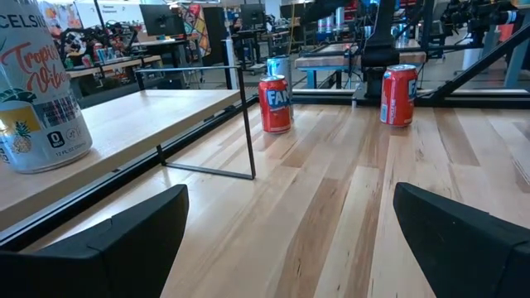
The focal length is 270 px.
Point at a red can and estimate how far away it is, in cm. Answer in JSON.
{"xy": [400, 78], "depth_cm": 53.3}
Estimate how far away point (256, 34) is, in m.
4.063
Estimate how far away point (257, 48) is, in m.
4.098
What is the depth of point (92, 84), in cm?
298.1
